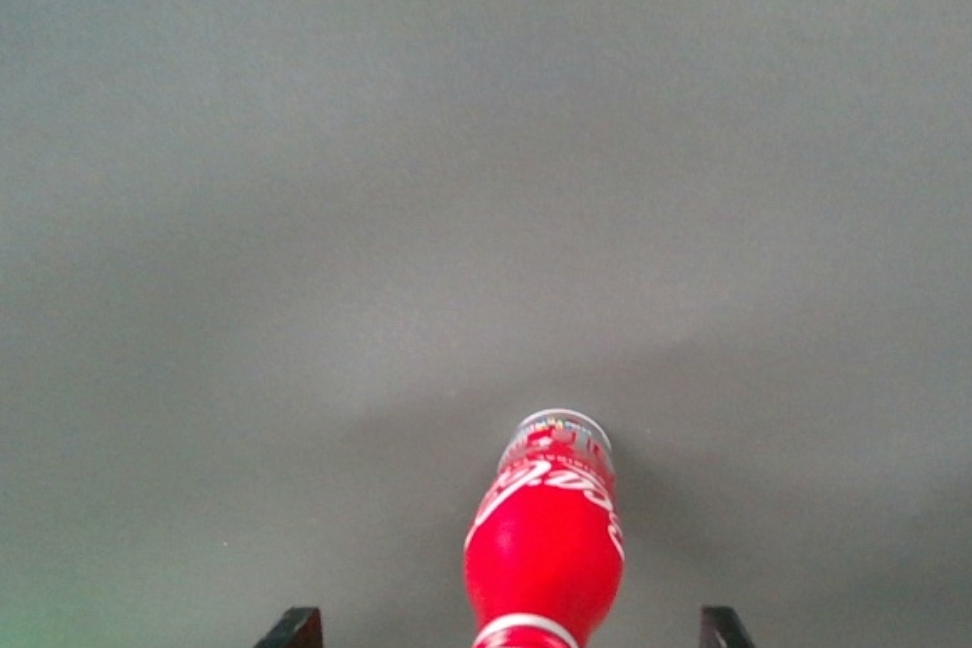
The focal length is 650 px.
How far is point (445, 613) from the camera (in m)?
0.346
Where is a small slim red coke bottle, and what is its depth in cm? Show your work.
Location: (543, 551)
Endpoints: (467, 589), (615, 595)
Span in pixels = sqrt((615 - 467)^2 + (595 - 589)^2) = 148 px
Real span: about 4.5 cm
Distance = focal length * real span / span in pixels = 650 * 4.5 / 148 = 19.8 cm
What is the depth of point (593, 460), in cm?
26.8
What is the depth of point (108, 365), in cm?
32.6
